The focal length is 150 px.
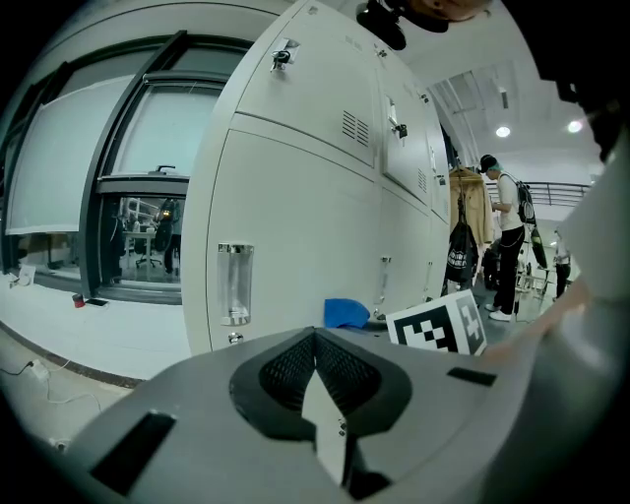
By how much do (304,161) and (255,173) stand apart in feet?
0.244

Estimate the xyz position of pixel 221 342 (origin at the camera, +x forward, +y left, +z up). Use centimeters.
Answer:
(16.6, 12.6, -12.1)

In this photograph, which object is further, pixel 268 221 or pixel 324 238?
pixel 324 238

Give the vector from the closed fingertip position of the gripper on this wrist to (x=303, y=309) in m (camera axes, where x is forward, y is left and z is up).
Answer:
(0.113, 0.024, -0.034)

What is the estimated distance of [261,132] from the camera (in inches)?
6.33

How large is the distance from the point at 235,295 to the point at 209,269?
47mm

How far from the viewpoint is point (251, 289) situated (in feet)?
0.598

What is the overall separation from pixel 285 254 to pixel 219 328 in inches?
5.33

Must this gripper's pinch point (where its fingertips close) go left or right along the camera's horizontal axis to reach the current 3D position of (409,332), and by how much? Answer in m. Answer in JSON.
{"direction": "right", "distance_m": 0.077}

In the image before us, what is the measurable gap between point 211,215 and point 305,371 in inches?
7.16

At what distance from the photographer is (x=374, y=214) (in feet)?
0.905

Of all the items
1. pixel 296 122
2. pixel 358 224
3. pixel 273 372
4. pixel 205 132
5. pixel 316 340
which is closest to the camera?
pixel 273 372

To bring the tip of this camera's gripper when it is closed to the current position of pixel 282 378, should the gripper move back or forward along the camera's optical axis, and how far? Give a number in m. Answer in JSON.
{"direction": "back", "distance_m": 0.043}

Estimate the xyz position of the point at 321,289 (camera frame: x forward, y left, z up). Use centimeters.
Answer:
(23.5, -1.2, -5.8)

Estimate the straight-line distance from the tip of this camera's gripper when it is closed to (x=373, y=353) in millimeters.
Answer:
47

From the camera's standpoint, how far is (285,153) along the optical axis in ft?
0.595

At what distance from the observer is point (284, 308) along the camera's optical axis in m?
0.208

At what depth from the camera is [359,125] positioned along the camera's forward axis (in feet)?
0.781

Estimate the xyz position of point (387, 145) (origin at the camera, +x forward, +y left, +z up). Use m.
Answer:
(0.277, -0.169, 0.251)

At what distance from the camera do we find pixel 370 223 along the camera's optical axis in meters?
0.273

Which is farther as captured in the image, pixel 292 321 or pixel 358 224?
pixel 358 224

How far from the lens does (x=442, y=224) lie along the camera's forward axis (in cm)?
49.6

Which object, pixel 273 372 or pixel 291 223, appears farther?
pixel 291 223

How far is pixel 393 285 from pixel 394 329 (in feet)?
0.805

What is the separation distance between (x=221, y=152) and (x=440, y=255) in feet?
2.449

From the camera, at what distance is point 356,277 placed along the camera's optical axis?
10.65 inches

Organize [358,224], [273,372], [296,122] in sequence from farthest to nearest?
[358,224] → [296,122] → [273,372]
